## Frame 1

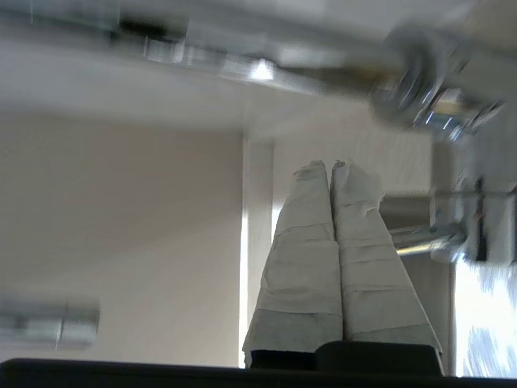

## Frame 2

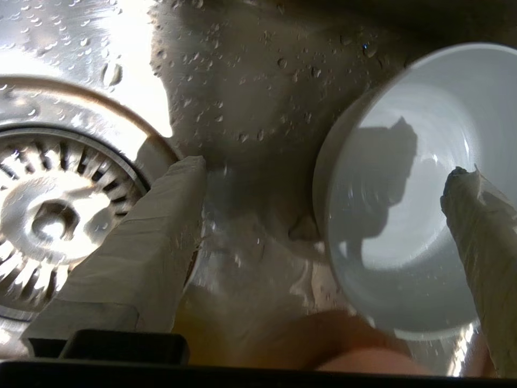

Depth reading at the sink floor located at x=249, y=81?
15.2 centimeters.
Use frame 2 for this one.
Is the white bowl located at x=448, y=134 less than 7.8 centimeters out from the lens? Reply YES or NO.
NO.
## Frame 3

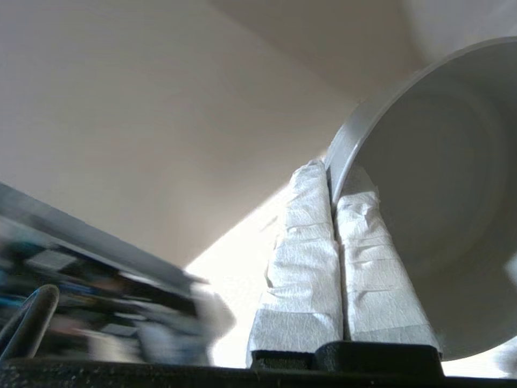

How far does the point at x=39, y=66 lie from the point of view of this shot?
45.7 centimeters.
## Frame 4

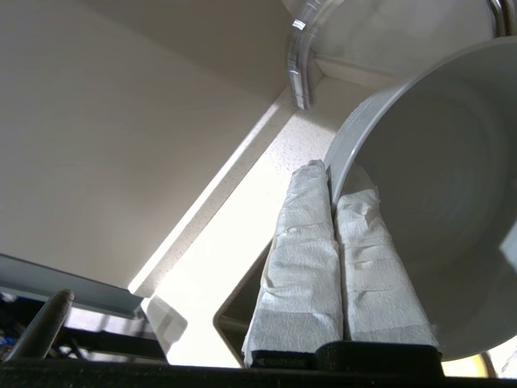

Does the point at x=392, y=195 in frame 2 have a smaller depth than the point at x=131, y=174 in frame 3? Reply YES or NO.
YES.
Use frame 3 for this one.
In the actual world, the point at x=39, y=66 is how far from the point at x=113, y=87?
9.1 centimeters.
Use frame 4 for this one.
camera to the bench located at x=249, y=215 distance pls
62.9 centimeters.
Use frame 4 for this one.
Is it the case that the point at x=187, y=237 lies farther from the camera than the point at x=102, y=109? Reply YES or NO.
YES.
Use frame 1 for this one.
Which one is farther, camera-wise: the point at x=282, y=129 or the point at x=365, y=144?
The point at x=282, y=129.
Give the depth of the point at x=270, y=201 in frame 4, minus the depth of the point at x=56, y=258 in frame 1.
14.9 centimeters.
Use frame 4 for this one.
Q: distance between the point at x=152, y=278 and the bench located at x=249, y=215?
23.0 centimeters.
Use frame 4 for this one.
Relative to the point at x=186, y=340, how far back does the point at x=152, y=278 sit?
9.2 centimeters.
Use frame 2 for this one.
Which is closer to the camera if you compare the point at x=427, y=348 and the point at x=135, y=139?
The point at x=135, y=139.
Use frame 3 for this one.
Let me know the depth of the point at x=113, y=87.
46.1 centimeters.
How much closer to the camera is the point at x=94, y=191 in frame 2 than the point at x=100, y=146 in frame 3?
34.0 centimeters.
